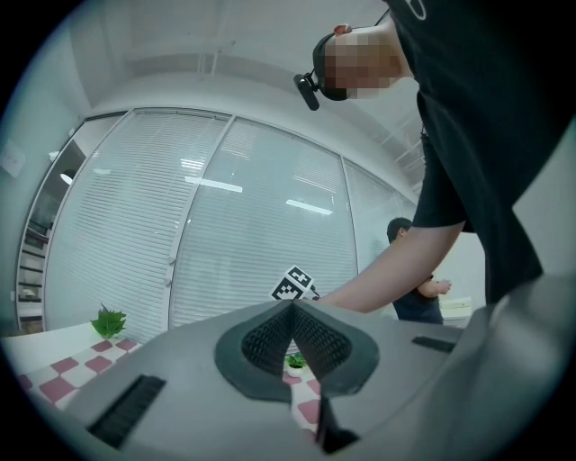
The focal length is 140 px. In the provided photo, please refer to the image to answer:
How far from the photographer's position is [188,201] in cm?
60.7

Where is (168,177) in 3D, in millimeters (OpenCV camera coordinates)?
(-686, -309, 593)

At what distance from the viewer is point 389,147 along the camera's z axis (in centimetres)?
214.5

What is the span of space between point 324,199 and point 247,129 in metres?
0.805

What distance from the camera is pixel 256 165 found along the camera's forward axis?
2.690ft

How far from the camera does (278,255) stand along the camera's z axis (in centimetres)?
74.0

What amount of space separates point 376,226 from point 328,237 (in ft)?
2.284

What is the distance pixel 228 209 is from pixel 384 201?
171.0 centimetres

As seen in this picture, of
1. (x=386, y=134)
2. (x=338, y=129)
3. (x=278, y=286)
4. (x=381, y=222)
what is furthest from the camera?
(x=386, y=134)

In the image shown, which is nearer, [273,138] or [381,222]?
[273,138]

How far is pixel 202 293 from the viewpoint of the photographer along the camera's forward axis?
1.804 ft

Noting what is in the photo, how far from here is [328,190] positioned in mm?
1022

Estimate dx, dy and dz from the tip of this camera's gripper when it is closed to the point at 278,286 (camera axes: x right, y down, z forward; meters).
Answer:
(-0.032, 0.071, 0.185)

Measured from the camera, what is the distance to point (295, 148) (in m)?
1.004

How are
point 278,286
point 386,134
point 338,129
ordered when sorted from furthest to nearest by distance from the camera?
point 386,134
point 338,129
point 278,286

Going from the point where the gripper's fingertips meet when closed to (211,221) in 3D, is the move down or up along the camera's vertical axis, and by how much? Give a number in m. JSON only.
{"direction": "up", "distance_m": 0.109}

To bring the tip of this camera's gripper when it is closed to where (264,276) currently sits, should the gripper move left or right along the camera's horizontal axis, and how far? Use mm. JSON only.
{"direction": "left", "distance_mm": 138}

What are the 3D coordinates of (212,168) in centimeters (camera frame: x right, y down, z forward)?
(-45.1, -37.4, 69.9)

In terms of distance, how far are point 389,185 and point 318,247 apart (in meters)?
1.659

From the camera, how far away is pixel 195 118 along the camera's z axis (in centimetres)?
73.0

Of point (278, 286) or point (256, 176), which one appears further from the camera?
point (256, 176)

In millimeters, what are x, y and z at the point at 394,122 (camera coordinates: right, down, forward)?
(1901, -1968, 1674)

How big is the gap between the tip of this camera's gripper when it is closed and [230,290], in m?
0.618

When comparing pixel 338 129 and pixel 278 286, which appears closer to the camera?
pixel 278 286

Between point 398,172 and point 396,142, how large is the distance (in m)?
0.650

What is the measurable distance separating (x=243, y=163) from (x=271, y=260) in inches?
24.72

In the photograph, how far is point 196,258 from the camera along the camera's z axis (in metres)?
0.575
